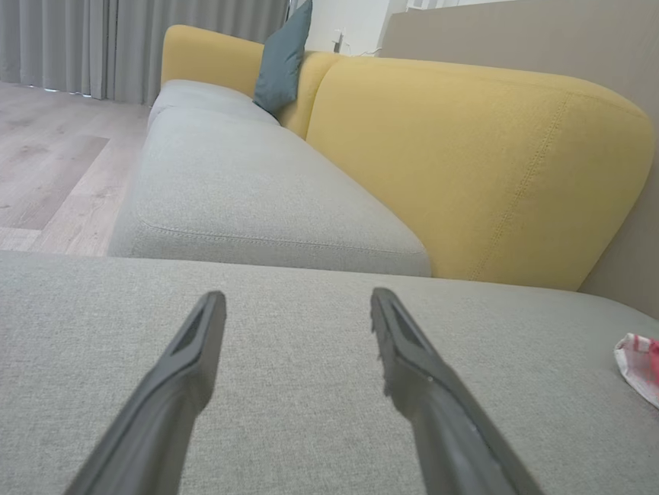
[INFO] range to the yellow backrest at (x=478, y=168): 70.8 centimeters
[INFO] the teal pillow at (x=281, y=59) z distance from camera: 174.4 centimeters
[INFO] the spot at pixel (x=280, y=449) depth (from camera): 20.5 centimeters
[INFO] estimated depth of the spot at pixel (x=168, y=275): 35.1 centimeters
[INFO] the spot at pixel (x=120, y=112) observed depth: 273.8 centimeters
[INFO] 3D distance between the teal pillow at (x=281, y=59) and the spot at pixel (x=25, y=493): 187.4 centimeters
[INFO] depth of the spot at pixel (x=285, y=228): 60.3 centimeters
